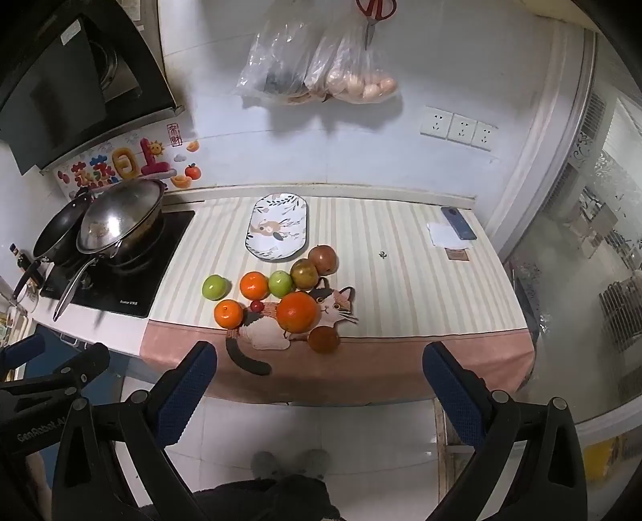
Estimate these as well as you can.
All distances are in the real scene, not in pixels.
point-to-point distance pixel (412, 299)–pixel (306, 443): 872mm
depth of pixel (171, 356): 444mm
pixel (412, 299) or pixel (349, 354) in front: pixel (349, 354)
